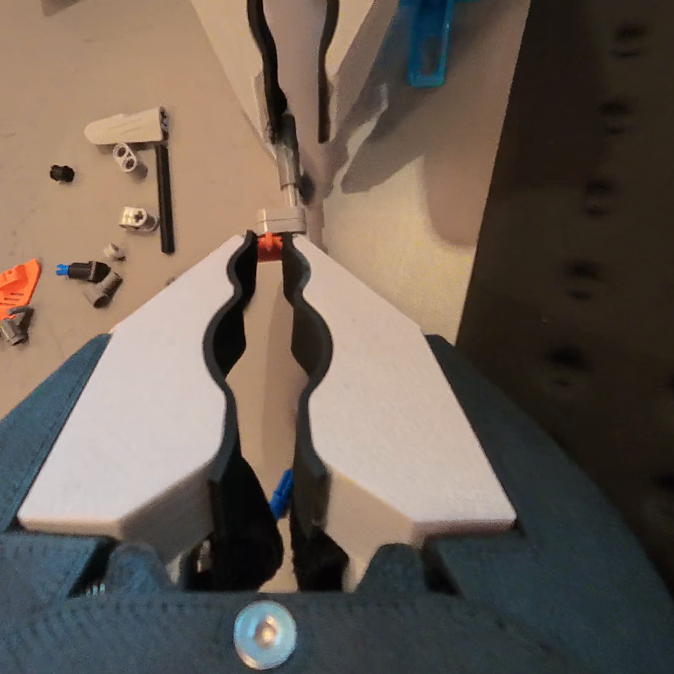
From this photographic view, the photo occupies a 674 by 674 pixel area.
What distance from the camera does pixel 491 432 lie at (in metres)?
0.081

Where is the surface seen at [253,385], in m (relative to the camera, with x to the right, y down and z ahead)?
(-0.030, 0.015, 0.169)

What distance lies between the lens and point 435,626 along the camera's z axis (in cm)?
5.5

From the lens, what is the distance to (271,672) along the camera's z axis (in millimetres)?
50

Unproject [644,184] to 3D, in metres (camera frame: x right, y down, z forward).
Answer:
(0.072, -0.038, 0.128)

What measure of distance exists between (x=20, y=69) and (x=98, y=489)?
25.8 cm

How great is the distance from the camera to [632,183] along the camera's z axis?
0.129 metres

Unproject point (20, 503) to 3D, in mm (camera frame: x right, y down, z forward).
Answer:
(-42, 22, 62)

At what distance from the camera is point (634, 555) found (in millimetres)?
68

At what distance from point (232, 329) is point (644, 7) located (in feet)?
0.441

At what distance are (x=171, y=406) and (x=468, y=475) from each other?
1.78 inches

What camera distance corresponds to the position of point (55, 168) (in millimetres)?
198

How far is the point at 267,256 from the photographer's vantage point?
146 millimetres

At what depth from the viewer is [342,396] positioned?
0.083 meters

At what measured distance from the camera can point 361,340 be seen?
0.311 feet
